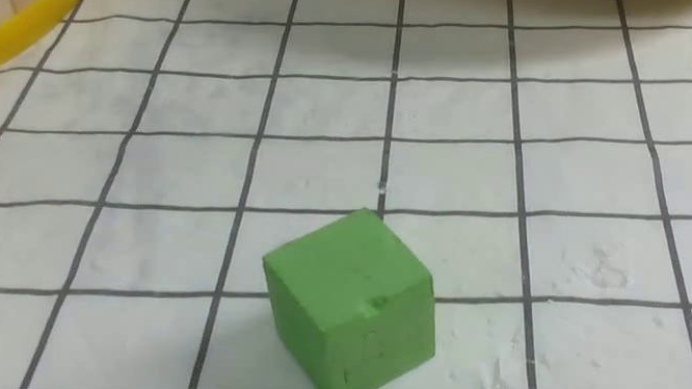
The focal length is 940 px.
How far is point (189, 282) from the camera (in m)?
0.303
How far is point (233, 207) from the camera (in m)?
0.329
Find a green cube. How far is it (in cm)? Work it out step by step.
Pixel: (351, 304)
Edge pixels: (312, 231), (396, 377)
Size in pixels = sqrt((396 - 312)^2 + (377 - 231)^2) = 168 px
Physical size: about 4.8 cm
Distance from the camera = focal length * physical size / size in pixels = 940 * 4.8 / 168 = 26.9 cm
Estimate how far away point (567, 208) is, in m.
0.325
